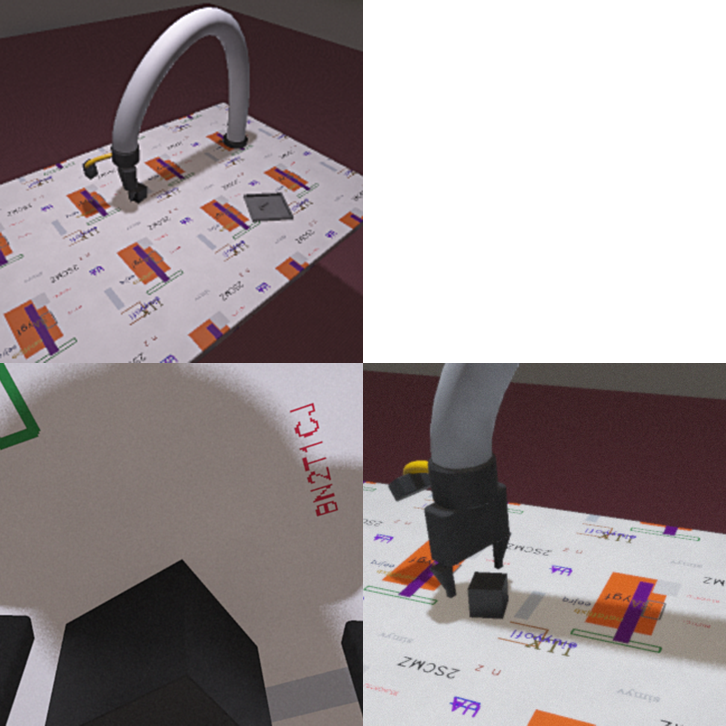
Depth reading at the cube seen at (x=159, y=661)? about 12.3 centimeters
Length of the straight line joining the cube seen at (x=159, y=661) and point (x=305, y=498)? about 5.3 centimeters
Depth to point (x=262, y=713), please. about 14.2 centimeters
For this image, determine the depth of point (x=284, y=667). about 17.3 centimeters
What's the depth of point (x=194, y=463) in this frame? about 13.2 centimeters
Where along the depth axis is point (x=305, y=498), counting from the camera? about 13.8 centimeters
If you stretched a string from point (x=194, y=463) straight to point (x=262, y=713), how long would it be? about 6.5 centimeters
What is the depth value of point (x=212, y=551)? about 14.6 centimeters
